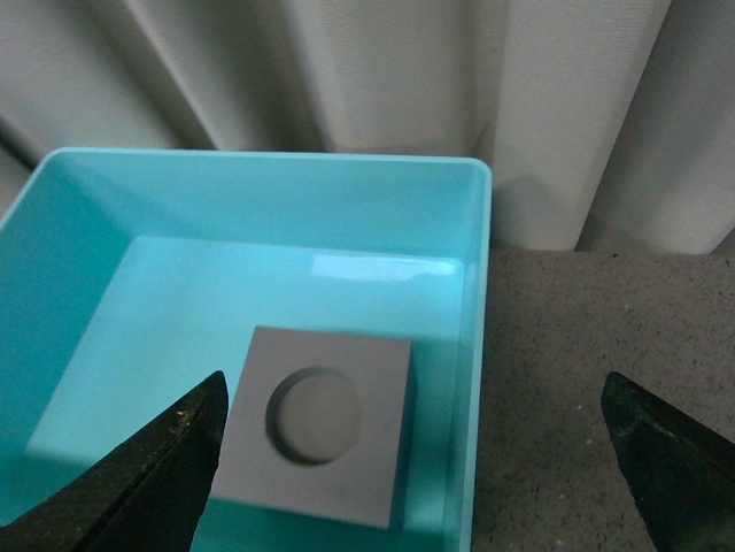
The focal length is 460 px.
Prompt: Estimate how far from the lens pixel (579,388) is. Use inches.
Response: 11.8

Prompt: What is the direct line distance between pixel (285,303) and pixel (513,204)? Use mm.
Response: 188

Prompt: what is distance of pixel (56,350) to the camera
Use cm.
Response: 35.0

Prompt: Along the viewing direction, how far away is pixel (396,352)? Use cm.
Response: 24.0

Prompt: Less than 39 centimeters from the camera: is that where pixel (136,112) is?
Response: yes

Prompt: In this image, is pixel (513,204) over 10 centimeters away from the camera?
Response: yes

